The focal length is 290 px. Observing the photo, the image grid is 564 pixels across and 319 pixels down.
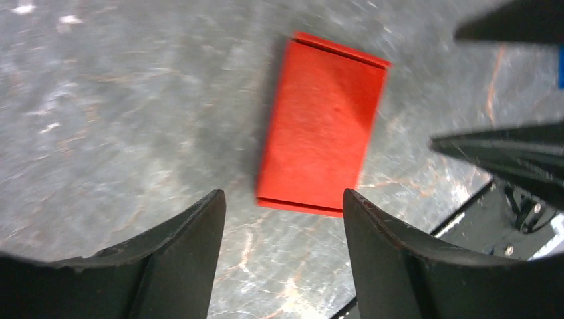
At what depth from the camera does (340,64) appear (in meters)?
0.213

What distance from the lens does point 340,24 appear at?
232 millimetres

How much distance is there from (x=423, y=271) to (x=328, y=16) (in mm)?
219

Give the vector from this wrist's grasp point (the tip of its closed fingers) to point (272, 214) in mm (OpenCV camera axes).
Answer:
(-10, 29, 102)

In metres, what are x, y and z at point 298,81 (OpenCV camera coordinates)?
(0.009, -0.057, 0.209)

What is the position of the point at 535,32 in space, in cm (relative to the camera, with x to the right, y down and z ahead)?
(16.0, -8.2, 18.3)

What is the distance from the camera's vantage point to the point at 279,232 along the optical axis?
25.6cm

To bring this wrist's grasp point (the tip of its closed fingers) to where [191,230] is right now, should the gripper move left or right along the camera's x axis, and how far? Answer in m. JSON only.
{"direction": "left", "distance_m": 0.029}

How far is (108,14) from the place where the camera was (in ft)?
0.638

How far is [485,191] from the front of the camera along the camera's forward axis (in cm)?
30.2

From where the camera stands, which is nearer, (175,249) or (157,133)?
(175,249)

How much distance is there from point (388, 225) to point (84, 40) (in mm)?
223

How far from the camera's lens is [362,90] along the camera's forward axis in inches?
8.68

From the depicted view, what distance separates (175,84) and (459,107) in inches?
10.05

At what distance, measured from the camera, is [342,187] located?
23.2cm

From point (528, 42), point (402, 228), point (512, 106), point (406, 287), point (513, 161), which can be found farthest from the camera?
point (512, 106)

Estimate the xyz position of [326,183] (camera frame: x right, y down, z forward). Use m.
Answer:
(0.032, 0.019, 0.229)

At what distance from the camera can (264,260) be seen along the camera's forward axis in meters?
0.258

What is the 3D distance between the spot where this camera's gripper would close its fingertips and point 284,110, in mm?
82

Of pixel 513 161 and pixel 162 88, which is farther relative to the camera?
pixel 162 88

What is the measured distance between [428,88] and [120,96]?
257 mm

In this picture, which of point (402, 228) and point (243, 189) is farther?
point (243, 189)

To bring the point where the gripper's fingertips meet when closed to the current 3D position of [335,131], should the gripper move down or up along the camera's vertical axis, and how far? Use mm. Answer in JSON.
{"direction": "up", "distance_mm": 40}

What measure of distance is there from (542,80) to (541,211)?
0.140 m

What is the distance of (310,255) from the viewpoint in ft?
0.879

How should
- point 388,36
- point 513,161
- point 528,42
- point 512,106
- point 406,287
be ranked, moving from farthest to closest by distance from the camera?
point 512,106 → point 388,36 → point 528,42 → point 513,161 → point 406,287
